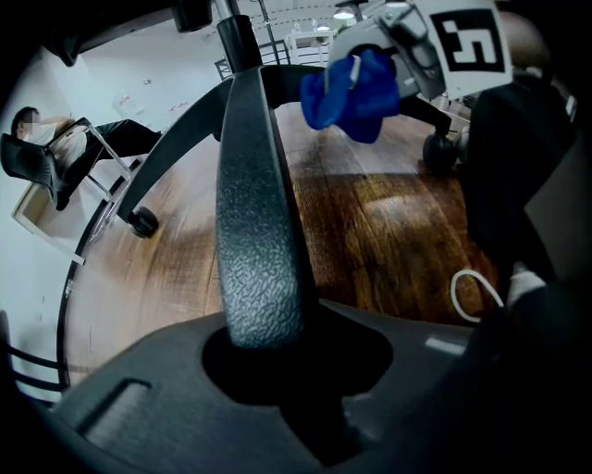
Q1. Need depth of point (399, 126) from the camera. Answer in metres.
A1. ~0.293 metres.

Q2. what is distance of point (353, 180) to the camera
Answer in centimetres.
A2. ~20.1 centimetres.

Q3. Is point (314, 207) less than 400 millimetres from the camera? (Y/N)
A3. Y.

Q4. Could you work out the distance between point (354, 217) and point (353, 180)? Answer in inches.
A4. ~2.8 inches.

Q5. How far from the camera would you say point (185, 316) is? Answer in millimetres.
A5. ~139 millimetres.

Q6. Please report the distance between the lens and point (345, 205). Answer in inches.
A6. ~7.1 inches.

